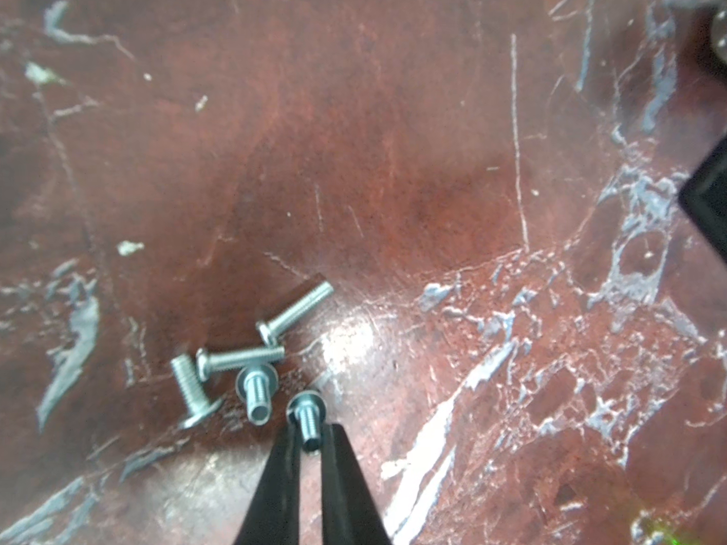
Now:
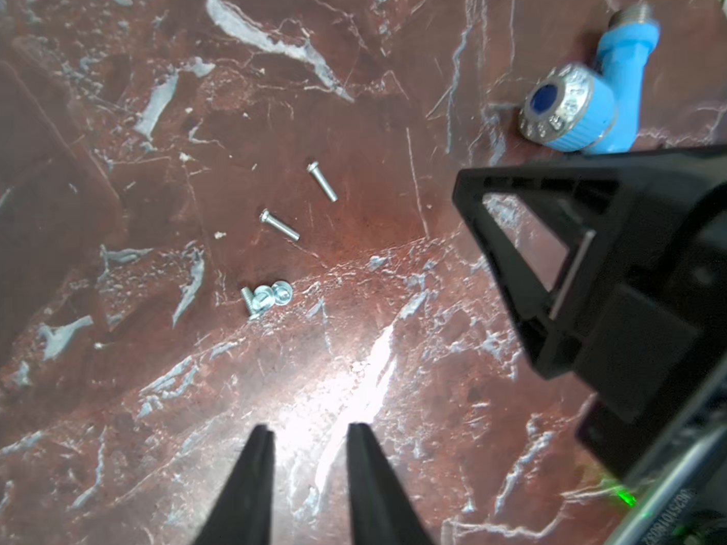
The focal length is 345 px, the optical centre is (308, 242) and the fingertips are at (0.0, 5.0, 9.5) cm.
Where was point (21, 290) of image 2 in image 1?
out of view
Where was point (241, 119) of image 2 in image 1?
out of view
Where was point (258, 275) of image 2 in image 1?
[213, 325]
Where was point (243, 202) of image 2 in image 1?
[179, 179]
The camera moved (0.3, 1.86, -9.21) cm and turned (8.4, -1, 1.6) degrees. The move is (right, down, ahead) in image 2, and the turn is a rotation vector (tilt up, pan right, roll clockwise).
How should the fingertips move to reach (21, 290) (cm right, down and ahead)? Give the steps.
Same point in image 1: out of view, so can't triangulate
Estimated depth ~ 15.9 cm
Right of the camera = (x - centre x) * depth / focal length = (21 - 308) * 15.9 / 345 = -13.2 cm
Down from the camera = (y - centre y) * depth / focal length = (290 - 242) * 15.9 / 345 = 2.2 cm
Offset = (right, down, depth) - fingertips = (-13.2, 2.2, 15.9) - (0.0, 5.0, 9.5) = (-13.2, -2.8, 6.4) cm
Between the fingers? no
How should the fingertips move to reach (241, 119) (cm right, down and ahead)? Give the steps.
Same point in image 1: out of view, so can't triangulate
Estimated depth ~ 17.9 cm
Right of the camera ~ -3.5 cm
Down from the camera ~ -6.0 cm
Offset = (right, down, depth) - fingertips = (-3.5, -6.0, 17.9) - (0.0, 5.0, 9.5) = (-3.5, -11.0, 8.4) cm
Between the fingers? no
